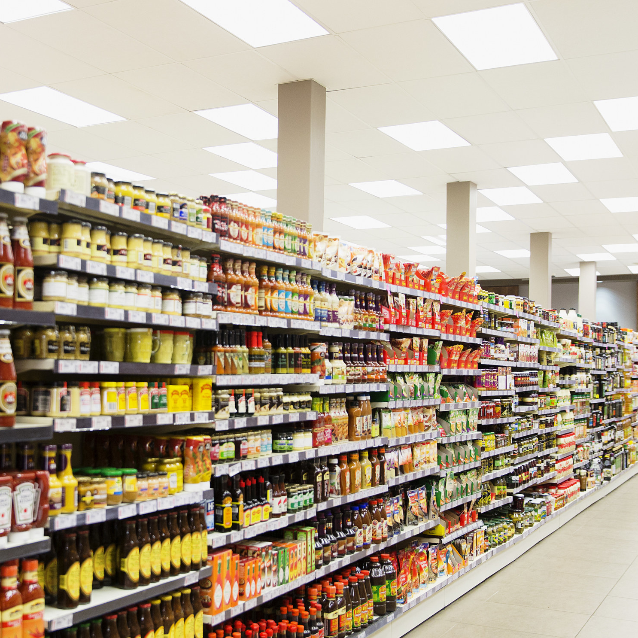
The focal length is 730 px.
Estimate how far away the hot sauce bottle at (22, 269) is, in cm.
256.8
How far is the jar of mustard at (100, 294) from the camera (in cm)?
296.5
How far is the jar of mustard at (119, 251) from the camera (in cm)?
306.6
